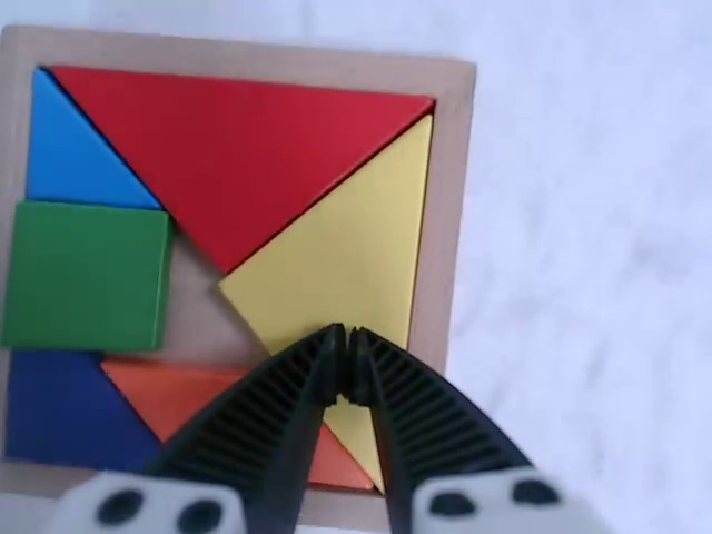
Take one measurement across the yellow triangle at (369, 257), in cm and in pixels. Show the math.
Actual size ≈ 3.5 cm
Edges: (322, 199), (409, 306)
Size in pixels = √((409 − 322)² + (306 − 199)²) = 138 px
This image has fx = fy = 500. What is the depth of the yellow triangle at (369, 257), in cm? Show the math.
Distance = focal length × actual size / size in pixels = 500 × 3.5 / 138 = 12.7 cm
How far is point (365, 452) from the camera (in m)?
0.127
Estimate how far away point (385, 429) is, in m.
0.094
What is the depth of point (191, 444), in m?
0.089
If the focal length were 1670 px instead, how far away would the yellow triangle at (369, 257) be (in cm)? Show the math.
Distance = focal length × actual size / size in pixels = 1670 × 3.5 / 138 = 42.4 cm
